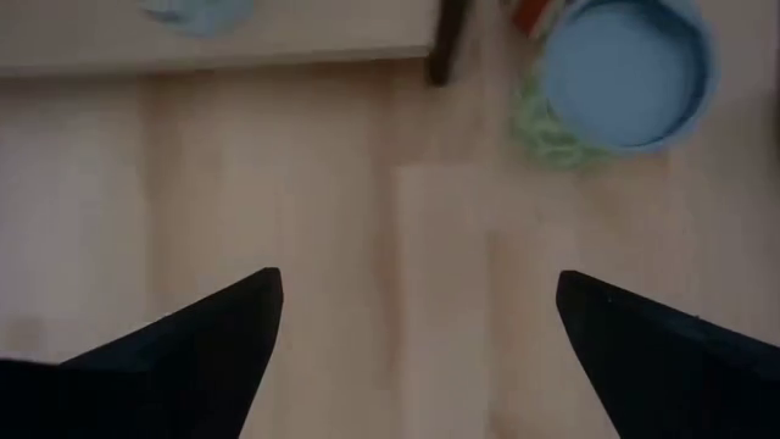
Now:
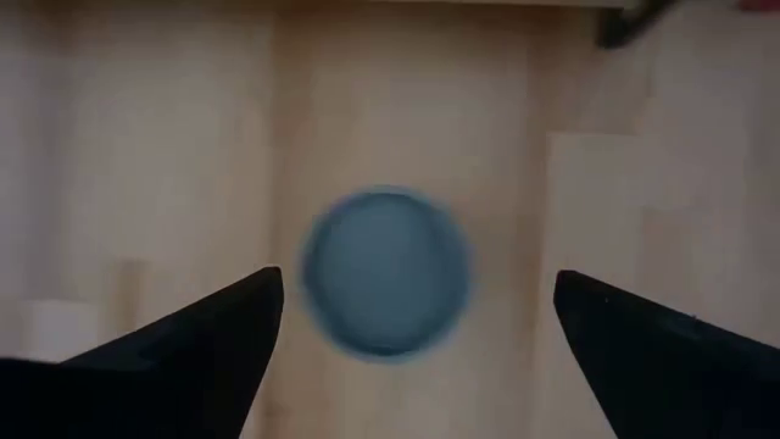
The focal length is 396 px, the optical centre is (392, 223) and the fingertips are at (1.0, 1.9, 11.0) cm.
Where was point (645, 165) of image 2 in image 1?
[482, 187]
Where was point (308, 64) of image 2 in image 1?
[177, 127]
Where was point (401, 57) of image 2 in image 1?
[261, 114]
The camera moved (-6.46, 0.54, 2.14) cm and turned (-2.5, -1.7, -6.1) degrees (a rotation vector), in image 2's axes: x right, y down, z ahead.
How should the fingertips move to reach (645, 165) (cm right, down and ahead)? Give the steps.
Same point in image 1: (482, 187)
Lens distortion: small
Corrected for the turn = (482, 187) rotated by (2.5, 1.7, 6.1) degrees = (499, 180)
Disparity in x = 499 − 645 = -146 px
Pixels from centre = 499 − 392 = 107 px
Depth = (focal length × move right − pixels from centre × move ahead) / disparity = (396 × (-6.46) − 107 × 2.14) / (-146) = (-2558.16 − 228.98) / (-146) = -2787.14 / (-146) = 19.1 cm
Right of the camera = (x − centre x) × depth / focal length = (645 − 392) × 19.1 / 396 = 12.2 cm
Down from the camera = (y − centre y) × depth / focal length = (165 − 223) × 19.1 / 396 = -2.8 cm
From the fingertips = (right, down, depth) − fingertips = (12.2, -2.8, 19.1) − (1.0, 1.9, 11.0) = (11.2, -4.7, 8.1) cm
Would closing now pinch that exact spot? no
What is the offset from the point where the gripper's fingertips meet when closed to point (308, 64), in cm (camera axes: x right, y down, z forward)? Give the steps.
Same point in image 1: (177, 127)
Lens distortion: small
Corrected for the turn = (177, 127) rotated by (2.5, 1.7, 6.1) degrees = (202, 88)
Disparity in x = 202 − 308 = -106 px
Pixels from centre = 202 − 392 = -190 px
Depth = (focal length × move right − pixels from centre × move ahead) / disparity = (396 × (-6.46) − (-190) × 2.14) / (-106) = (-2558.16 − (-406.6)) / (-106) = -2151.56 / (-106) = 20.3 cm
Right of the camera = (x − centre x) × depth / focal length = (308 − 392) × 20.3 / 396 = -4.3 cm
Down from the camera = (y − centre y) × depth / focal length = (64 − 223) × 20.3 / 396 = -8.2 cm
From the fingertips = (right, down, depth) − fingertips = (-4.3, -8.2, 20.3) − (1.0, 1.9, 11.0) = (-5.3, -10.1, 9.3) cm
Would closing now pinch that exact spot? no
